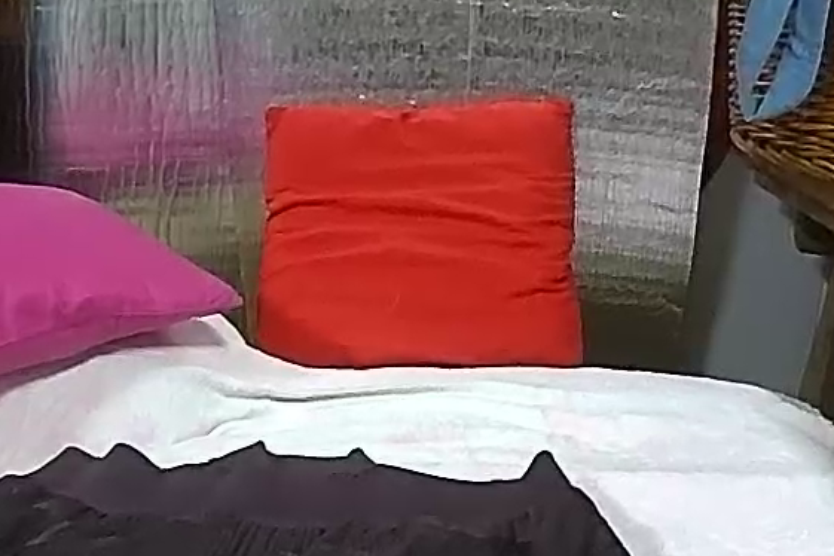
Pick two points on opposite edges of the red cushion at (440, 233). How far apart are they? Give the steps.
True size ≈ 38.2 cm
Opposite edges: (265, 236), (573, 232)
Apparent size = √((573 - 265)² + (236 - 232)²) = 308 px
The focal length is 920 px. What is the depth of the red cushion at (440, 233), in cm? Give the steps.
Distance from the camera = focal length · true size / apparent size = 920 · 38.2 / 308 = 114.1 cm
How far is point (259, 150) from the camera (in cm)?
121.0
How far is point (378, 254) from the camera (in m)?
1.081
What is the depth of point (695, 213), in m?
1.189
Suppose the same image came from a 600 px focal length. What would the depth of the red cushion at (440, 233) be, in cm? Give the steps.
Distance from the camera = focal length · true size / apparent size = 600 · 38.2 / 308 = 74.4 cm
